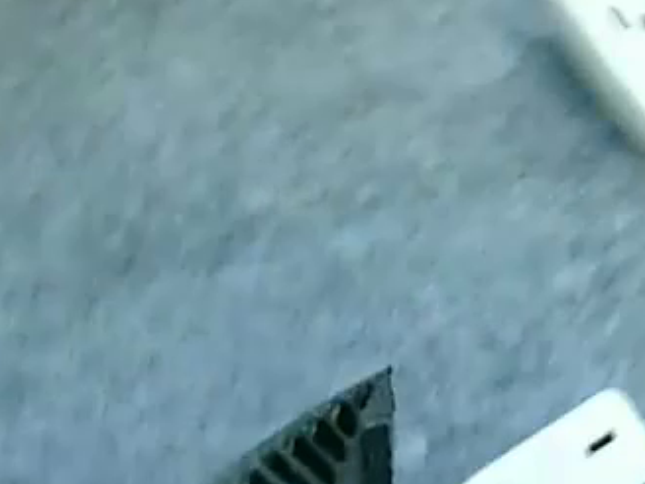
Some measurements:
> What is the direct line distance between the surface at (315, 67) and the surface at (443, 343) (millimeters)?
93 millimeters
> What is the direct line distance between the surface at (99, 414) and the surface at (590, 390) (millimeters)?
122 millimeters
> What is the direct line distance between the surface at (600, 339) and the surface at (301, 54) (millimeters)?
121 millimeters
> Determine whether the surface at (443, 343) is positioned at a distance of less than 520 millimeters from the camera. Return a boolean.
true
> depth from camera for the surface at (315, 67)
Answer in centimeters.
25.8 centimeters
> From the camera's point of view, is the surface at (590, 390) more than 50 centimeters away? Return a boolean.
false
